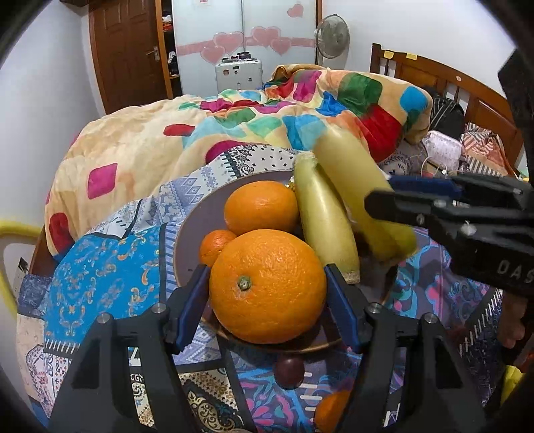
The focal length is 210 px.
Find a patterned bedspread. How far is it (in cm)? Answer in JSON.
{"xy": [100, 266], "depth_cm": 16.5}
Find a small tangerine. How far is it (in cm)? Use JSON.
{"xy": [215, 244], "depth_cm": 14.2}
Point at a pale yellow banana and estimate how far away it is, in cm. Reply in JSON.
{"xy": [325, 216], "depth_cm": 14.2}
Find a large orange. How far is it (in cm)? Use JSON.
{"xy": [267, 286], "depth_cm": 8.7}
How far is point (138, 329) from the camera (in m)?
0.057
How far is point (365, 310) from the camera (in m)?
0.072
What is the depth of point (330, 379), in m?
0.100
